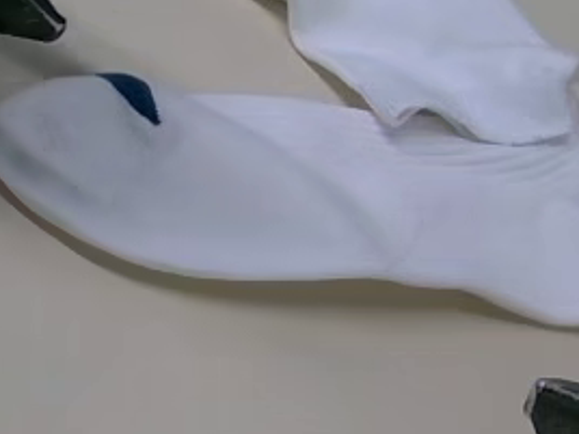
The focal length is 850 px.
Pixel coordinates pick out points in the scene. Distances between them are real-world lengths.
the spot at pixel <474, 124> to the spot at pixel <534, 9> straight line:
98 millimeters
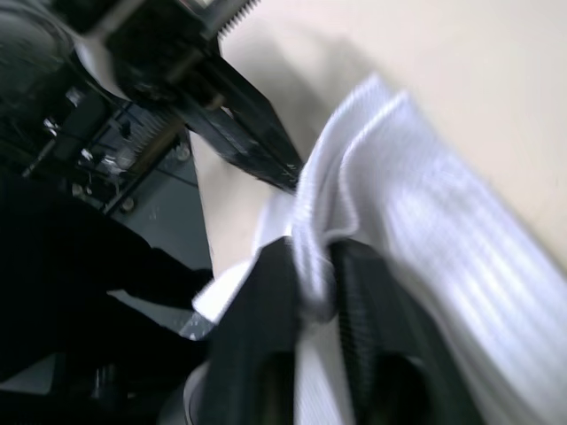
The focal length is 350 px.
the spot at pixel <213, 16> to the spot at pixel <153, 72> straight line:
35 millimeters
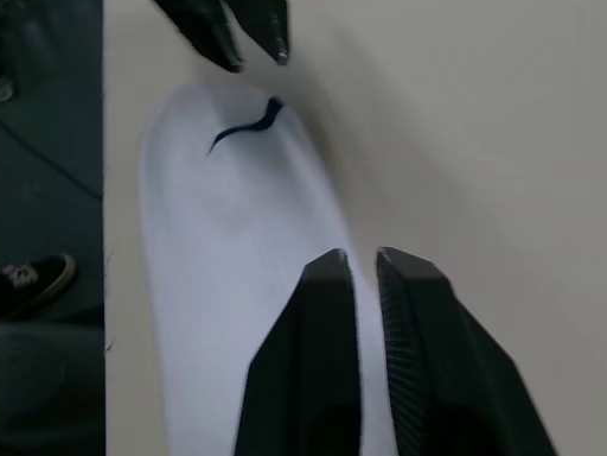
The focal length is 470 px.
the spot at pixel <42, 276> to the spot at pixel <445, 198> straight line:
1078 millimeters
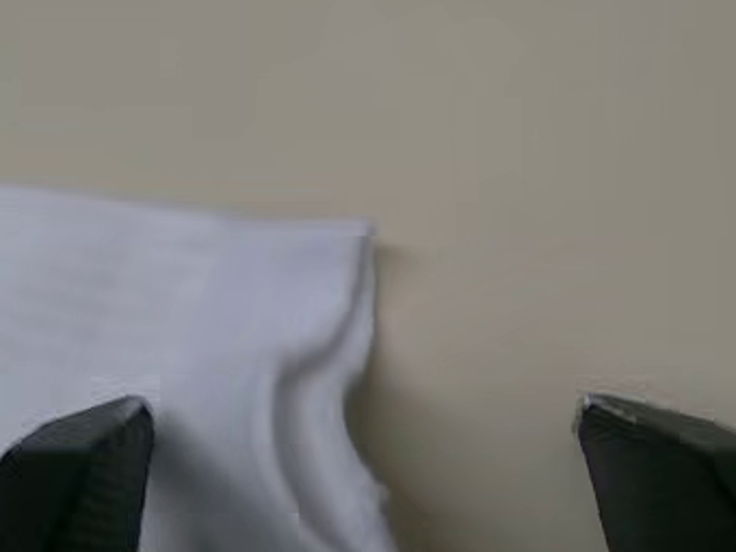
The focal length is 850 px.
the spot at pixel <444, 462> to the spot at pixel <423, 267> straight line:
27 millimeters
